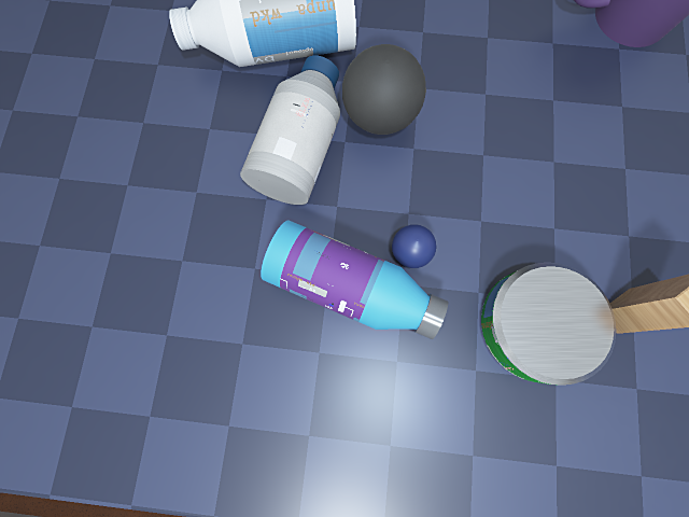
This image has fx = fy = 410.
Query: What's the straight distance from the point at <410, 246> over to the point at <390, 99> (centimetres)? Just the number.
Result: 11
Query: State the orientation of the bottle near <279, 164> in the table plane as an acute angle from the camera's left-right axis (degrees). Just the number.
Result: 71
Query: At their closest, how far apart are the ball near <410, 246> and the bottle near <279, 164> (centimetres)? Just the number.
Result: 7
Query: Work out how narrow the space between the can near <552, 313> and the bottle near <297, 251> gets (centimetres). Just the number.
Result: 3
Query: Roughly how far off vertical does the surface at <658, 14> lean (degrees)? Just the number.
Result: 4
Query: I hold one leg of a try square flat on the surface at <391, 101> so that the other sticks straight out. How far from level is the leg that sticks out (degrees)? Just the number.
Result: 41
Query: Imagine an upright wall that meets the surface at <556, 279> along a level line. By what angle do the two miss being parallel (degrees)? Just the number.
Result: 90
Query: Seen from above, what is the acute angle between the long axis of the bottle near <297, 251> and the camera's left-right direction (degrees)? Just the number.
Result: 24
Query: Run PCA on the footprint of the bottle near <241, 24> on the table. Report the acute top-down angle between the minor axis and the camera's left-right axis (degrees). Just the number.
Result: 83
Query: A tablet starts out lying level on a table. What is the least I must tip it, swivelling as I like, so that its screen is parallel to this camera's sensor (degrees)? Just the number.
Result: 14
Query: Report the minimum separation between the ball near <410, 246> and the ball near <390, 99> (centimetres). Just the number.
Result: 8
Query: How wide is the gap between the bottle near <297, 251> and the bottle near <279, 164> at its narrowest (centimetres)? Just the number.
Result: 2
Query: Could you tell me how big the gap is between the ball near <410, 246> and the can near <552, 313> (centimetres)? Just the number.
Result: 5
